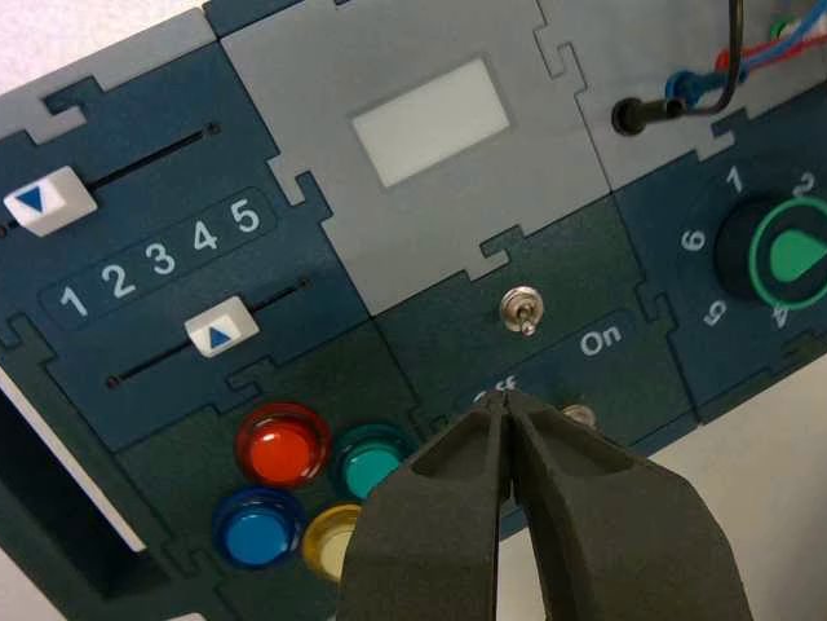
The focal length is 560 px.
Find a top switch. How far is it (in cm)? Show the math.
Position in the image: (49, 203)
Opposite edges: (38, 180), (61, 226)
Size in the image = sqrt((61 - 38)^2 + (226 - 180)^2) = 51 px
Actual size: about 1.4 cm
Distance from the camera = focal length * actual size / size in the image = 560 * 1.4 / 51 = 15.4 cm
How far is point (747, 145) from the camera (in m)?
0.216
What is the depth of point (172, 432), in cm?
19.0
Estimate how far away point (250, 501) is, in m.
0.198
